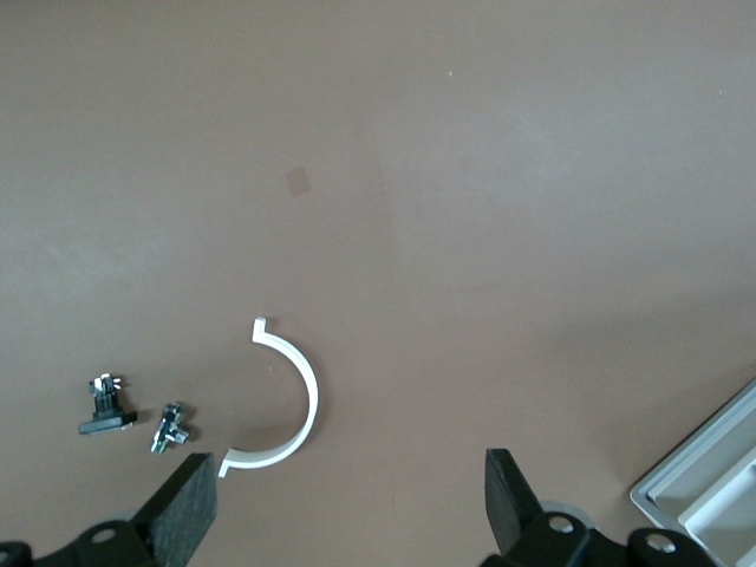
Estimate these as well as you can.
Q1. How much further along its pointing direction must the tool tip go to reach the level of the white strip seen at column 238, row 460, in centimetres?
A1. 36.3 cm

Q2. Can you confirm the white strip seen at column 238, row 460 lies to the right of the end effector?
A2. nope

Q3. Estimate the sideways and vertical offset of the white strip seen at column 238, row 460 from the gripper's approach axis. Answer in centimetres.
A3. 16.1 cm to the left, then 17.4 cm down

